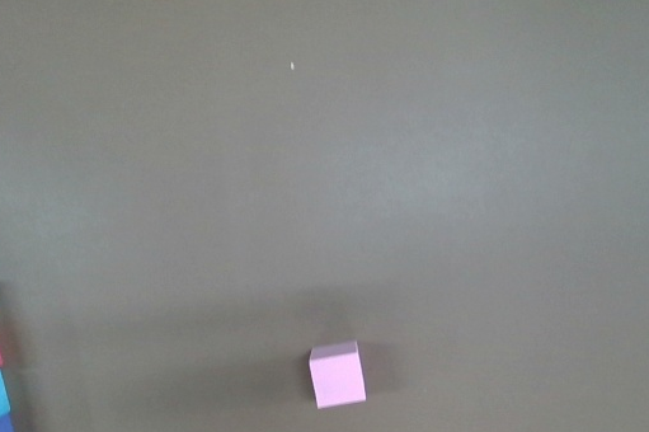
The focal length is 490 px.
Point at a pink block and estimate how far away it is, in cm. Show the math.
Location: (337, 372)
Edges: (332, 346), (342, 404)
Apparent size = sqrt((342 - 332)^2 + (404 - 346)^2) = 59 px
Actual size ≈ 7.4 cm
Distance from the camera = focal length * actual size / apparent size = 490 * 7.4 / 59 = 61.5 cm
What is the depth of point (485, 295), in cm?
63.9
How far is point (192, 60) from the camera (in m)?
0.61
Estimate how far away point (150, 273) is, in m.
0.64
